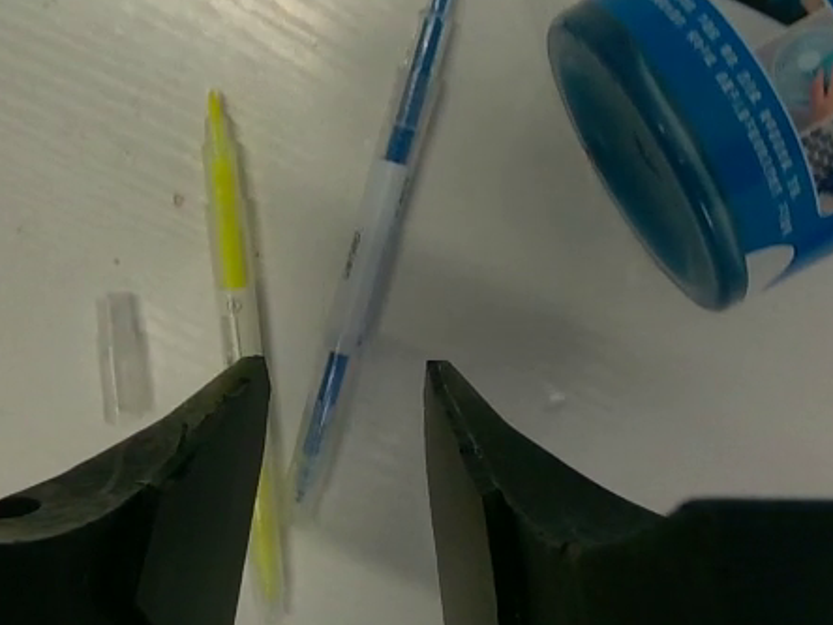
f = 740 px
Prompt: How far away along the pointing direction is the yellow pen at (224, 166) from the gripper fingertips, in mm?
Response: about 49 mm

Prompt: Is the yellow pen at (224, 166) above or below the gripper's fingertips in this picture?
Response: above

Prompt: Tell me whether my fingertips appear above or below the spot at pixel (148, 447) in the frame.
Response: above

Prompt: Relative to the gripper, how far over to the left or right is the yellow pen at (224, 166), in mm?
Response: 29 mm left

